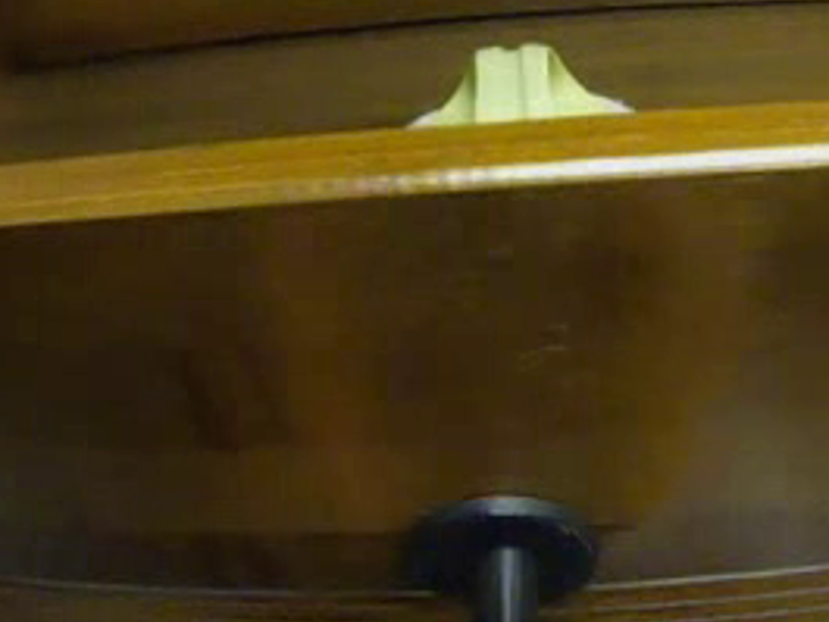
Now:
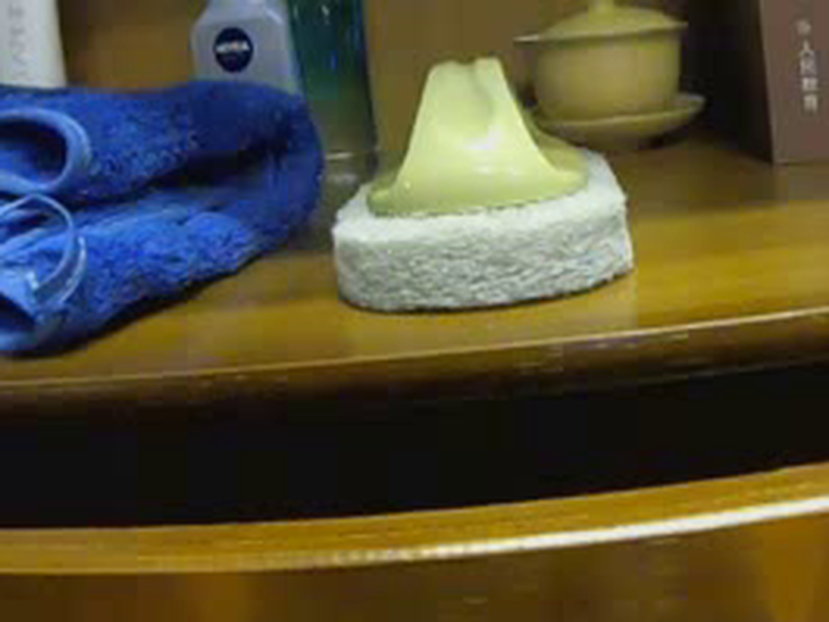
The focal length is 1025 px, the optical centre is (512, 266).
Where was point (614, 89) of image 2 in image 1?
out of view
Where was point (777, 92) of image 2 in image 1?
out of view
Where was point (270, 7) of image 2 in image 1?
out of view
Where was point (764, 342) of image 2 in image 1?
out of view
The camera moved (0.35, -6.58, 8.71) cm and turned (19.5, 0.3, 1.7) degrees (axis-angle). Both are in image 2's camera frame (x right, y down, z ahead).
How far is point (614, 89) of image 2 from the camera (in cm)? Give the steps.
In image 1: out of view, so can't triangulate
Depth: about 44.1 cm
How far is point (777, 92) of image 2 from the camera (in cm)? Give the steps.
In image 1: out of view, so can't triangulate
Depth: about 38.0 cm
